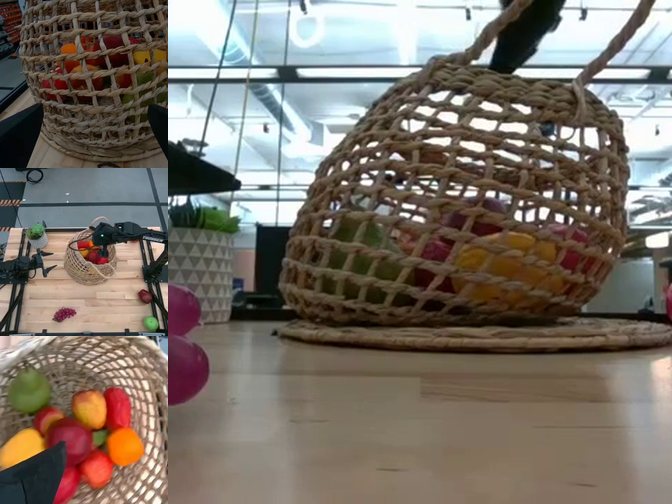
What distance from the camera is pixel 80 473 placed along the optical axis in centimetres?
28.0

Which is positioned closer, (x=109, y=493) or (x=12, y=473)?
(x=12, y=473)

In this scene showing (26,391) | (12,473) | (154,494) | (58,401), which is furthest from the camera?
(58,401)

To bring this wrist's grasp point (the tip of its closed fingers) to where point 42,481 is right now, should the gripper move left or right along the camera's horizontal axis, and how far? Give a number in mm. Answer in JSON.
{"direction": "left", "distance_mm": 47}

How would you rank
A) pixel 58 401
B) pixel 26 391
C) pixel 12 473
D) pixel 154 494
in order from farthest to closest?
pixel 58 401 > pixel 26 391 > pixel 154 494 > pixel 12 473

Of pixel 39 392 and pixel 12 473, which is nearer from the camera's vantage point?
pixel 12 473

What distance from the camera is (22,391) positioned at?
0.287 m

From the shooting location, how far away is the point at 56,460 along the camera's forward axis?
0.089m

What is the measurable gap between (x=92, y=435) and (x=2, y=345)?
12.12 inches

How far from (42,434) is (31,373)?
0.109m

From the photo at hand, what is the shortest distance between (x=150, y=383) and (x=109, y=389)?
0.088 m

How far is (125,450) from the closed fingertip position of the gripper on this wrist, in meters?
0.185

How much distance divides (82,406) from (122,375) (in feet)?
0.396

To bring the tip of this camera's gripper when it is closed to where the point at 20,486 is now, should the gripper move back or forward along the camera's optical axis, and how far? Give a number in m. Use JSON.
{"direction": "back", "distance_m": 0.046}

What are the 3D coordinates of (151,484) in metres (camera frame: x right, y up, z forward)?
(0.121, -0.116, 0.256)

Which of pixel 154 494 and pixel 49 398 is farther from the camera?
pixel 49 398

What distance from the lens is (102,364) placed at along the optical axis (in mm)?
343

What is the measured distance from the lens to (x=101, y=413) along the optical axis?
0.981ft

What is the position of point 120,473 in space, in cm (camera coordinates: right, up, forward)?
(8.2, -11.9, 32.9)

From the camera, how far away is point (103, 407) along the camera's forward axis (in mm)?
302

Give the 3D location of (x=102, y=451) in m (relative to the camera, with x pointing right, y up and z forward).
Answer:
(0.038, -0.064, 0.308)

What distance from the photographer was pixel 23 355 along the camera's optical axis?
5.41 inches

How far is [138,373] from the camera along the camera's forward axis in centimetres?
29.2

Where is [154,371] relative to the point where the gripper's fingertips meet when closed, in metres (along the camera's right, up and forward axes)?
(0.084, 0.097, 0.120)

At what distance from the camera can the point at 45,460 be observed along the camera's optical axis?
78 mm

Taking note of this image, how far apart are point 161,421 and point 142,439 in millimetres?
65
